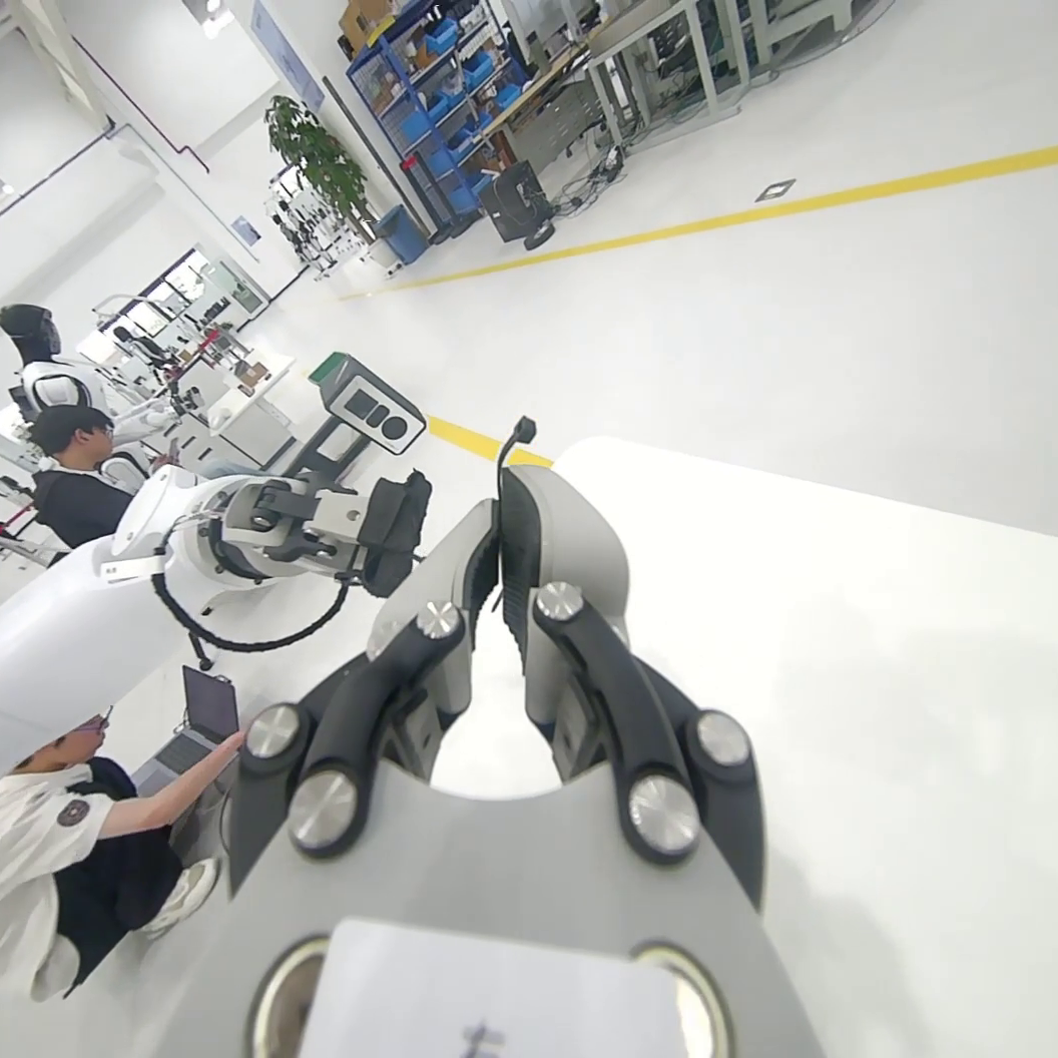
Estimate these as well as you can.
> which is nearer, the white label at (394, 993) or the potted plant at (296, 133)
The white label is closest.
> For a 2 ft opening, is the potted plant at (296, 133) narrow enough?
Yes
